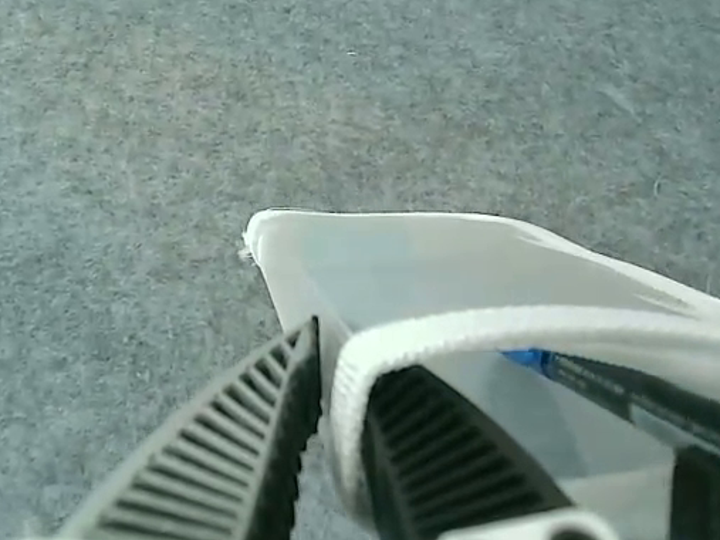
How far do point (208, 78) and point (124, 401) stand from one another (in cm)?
16.6

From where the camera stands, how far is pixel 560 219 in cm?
30.1

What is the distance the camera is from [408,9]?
0.350 meters

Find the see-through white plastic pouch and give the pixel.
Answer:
(406, 276)

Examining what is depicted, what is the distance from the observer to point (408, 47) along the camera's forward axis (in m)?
0.340

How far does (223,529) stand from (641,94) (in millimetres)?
320

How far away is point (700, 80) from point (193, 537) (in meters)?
0.346

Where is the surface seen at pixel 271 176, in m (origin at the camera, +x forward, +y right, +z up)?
(0.312, -0.042, 0.045)

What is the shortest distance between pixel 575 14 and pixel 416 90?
0.338 ft

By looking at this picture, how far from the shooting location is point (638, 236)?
29.7 centimetres

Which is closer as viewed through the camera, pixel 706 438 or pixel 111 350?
pixel 706 438

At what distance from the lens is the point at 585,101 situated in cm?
32.6

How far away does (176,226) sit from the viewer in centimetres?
30.1

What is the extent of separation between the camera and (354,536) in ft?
0.821

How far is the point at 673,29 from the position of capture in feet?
1.127

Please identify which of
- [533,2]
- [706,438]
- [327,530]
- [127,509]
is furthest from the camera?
[533,2]

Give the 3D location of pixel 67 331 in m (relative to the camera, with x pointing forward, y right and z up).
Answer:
(0.285, -0.126, -0.027)

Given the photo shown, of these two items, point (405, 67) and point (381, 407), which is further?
point (405, 67)
